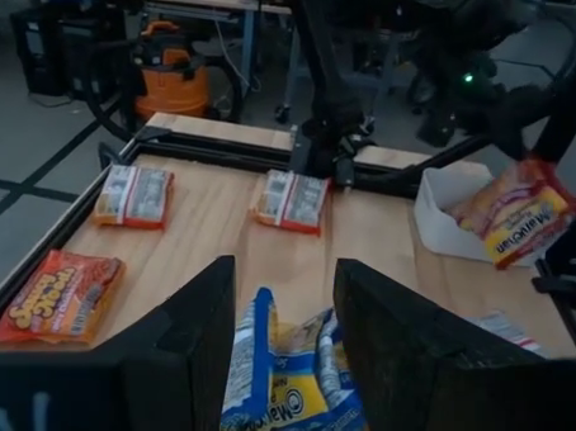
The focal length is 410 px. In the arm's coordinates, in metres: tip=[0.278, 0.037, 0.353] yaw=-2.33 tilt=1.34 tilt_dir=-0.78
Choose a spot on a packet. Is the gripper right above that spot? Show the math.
Packet: at (55, 311)
Where the gripper would land: below the image
Error right in the image ≈ -0.219 m
Error up in the image ≈ 0.245 m
Image right, in the arm's axes = (cos(yaw), sin(yaw)) = (cos(-2.33), sin(-2.33)) = (-0.688, -0.725)
Image up, in the arm's axes = (-sin(yaw), cos(yaw)) = (0.725, -0.688)
Move = error right × image right + error up × image up = -0.219 × (-0.688, -0.725) + 0.245 × (0.725, -0.688) = (0.328, -0.010) m
New position = tip + move = (0.278, 0.037) + (0.328, -0.010) = (0.606, 0.027) m
Length of the move = √(0.328² + (-0.010)²) = 0.328 m
Lined up (within 0.02 m)? 0.328 ≥ 0.02, so no
